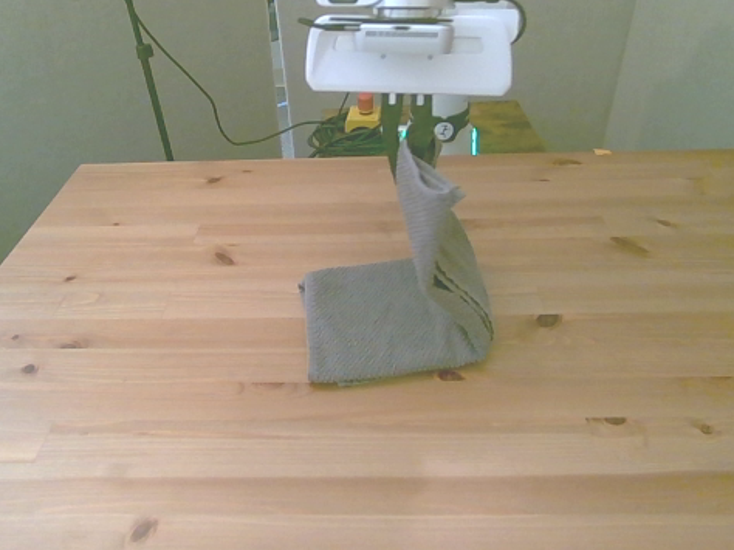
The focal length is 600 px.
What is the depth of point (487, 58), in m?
0.561
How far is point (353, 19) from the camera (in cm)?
56.5
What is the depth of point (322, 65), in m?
0.590
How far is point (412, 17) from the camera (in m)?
0.553
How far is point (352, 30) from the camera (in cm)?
57.8
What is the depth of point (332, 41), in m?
0.585
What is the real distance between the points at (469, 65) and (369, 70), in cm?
9.6
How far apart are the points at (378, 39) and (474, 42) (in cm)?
9.1
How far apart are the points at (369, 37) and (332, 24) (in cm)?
3.8
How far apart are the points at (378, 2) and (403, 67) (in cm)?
6.6
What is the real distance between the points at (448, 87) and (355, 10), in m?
0.114
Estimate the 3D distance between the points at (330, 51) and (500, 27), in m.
0.162
